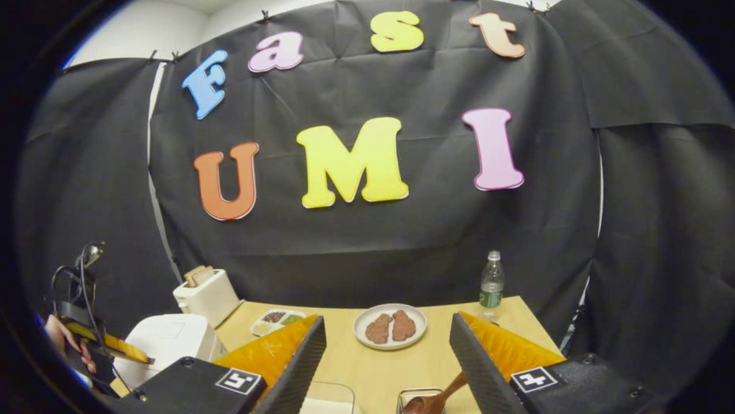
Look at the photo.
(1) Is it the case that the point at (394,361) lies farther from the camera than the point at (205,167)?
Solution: No
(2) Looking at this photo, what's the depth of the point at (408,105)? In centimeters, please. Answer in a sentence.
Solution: That's 80.4 centimetres.
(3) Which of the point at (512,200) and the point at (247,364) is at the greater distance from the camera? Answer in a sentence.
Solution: It would be the point at (512,200).
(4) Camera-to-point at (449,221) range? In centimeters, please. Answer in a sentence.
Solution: I'd estimate 78.6 centimetres.
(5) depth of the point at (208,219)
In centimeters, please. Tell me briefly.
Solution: About 86.6 centimetres from the camera.
